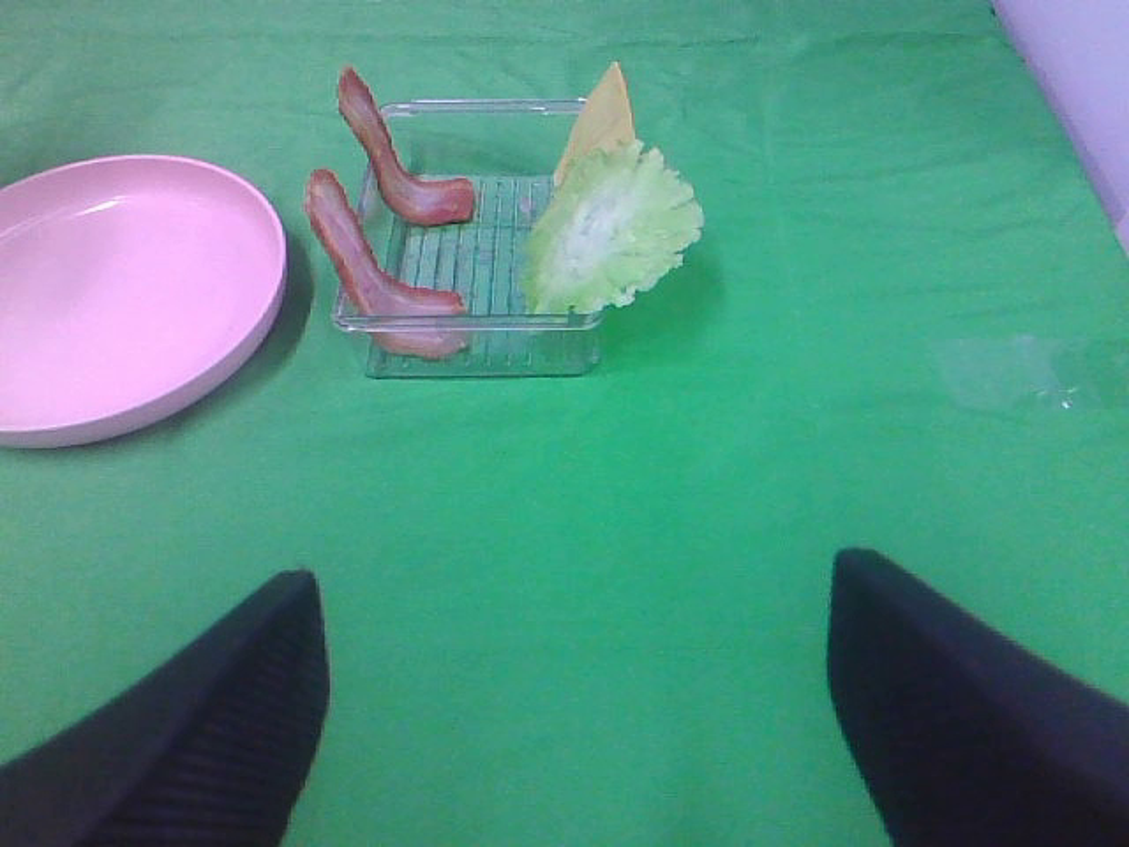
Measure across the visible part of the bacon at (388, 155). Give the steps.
Physical size ≈ 9.6 cm
Edge pixels: (338, 106), (457, 221)
Size in pixels = sqrt((457 - 338)^2 + (221 - 106)^2) = 165 px
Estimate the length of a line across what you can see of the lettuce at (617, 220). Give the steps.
Physical size ≈ 10.2 cm
Edge pixels: (528, 302), (673, 171)
Size in pixels = sqrt((673 - 528)^2 + (302 - 171)^2) = 195 px
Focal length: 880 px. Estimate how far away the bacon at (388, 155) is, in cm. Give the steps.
Depth = focal length * physical size / size in pixels = 880 * 9.6 / 165 = 51.2 cm
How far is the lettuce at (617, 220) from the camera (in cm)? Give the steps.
Depth = focal length * physical size / size in pixels = 880 * 10.2 / 195 = 46.0 cm
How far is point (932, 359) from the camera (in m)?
0.462
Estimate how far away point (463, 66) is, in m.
0.656
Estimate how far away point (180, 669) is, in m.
0.090
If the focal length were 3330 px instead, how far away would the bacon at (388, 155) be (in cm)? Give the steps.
Depth = focal length * physical size / size in pixels = 3330 * 9.6 / 165 = 193.7 cm
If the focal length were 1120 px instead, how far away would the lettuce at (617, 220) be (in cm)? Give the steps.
Depth = focal length * physical size / size in pixels = 1120 * 10.2 / 195 = 58.6 cm
